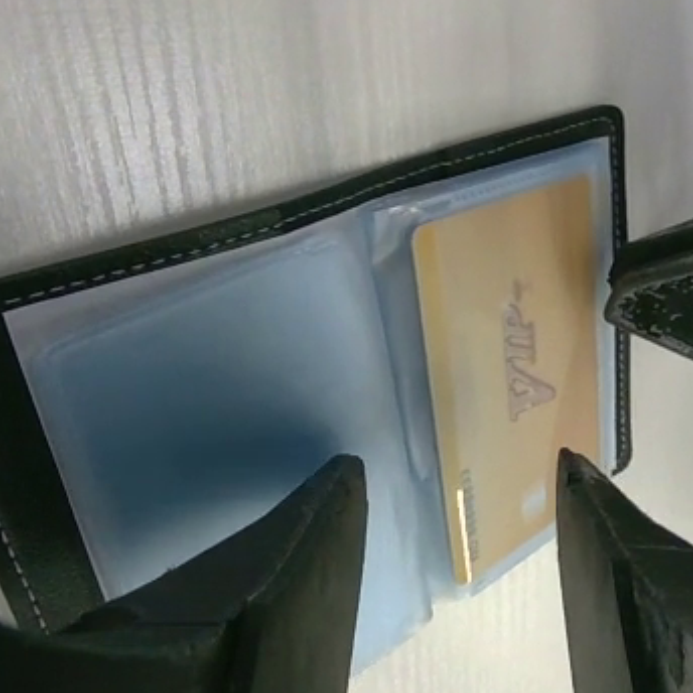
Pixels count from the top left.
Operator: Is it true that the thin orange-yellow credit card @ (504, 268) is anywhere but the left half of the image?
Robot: yes
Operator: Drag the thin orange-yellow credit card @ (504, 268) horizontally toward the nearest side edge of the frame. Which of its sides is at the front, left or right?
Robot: right
